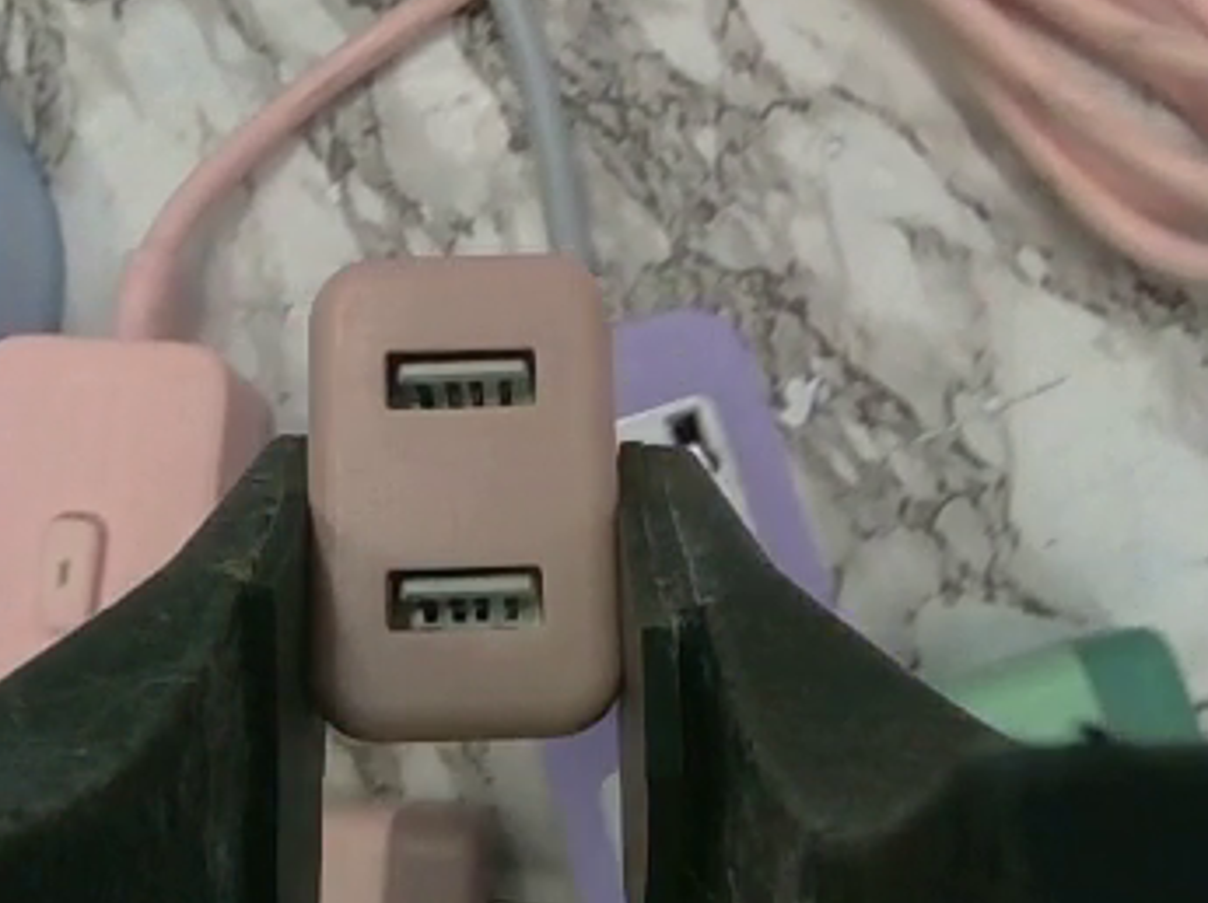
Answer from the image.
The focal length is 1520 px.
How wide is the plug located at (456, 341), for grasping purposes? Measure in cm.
approximately 2.5cm
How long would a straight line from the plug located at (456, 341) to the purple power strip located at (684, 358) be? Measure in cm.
approximately 11.2cm
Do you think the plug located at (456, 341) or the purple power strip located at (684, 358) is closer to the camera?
the plug
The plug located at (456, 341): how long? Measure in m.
approximately 0.039m
